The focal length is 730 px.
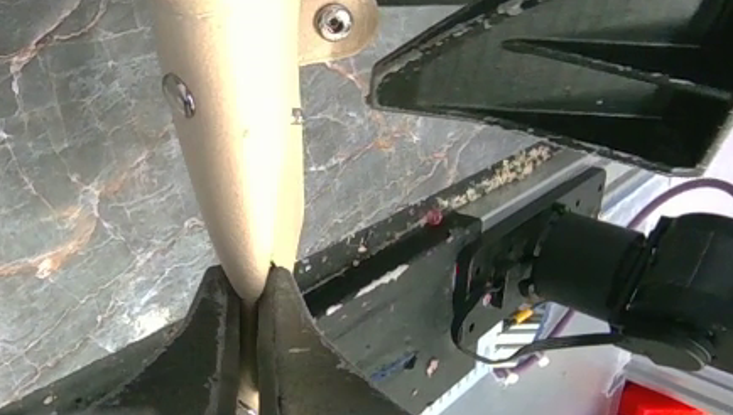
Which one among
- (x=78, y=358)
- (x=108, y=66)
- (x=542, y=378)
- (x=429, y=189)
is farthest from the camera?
(x=542, y=378)

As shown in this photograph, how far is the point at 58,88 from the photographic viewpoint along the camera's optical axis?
20.8 centimetres

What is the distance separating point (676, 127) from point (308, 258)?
0.185 meters

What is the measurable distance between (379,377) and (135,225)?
20.3cm

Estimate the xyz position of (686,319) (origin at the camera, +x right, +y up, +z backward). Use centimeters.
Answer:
(17.5, -6.2, -43.5)

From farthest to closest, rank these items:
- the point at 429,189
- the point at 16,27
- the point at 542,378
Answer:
the point at 542,378, the point at 429,189, the point at 16,27

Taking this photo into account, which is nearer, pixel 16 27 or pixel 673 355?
pixel 16 27

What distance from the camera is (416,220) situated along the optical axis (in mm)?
411

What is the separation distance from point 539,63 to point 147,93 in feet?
0.414

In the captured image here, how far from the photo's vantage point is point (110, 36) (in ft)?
0.715

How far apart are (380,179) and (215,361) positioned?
0.271m

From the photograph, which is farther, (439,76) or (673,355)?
(673,355)

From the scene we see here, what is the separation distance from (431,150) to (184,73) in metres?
0.299

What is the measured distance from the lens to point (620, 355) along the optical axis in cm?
81.2

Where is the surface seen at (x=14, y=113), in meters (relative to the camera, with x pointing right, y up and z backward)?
(-0.102, 0.027, -0.199)

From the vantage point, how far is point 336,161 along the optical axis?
32.9cm

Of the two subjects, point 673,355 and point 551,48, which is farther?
point 673,355

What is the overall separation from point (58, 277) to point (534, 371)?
0.464 metres

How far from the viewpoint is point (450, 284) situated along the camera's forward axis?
448 mm

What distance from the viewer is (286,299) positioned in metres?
0.121

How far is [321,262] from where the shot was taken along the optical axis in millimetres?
347

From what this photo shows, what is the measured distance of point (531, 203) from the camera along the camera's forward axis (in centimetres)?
50.4

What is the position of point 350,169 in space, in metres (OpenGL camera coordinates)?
(-0.009, 0.018, -0.339)
